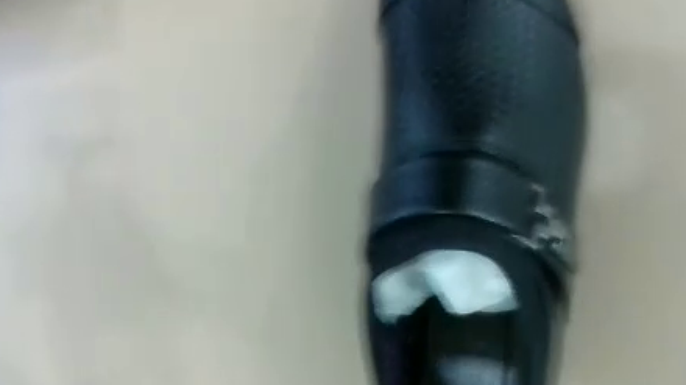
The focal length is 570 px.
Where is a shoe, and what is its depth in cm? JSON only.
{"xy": [473, 180], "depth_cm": 18.6}
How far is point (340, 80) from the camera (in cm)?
27.2
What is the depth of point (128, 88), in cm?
30.9
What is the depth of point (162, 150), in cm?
31.0
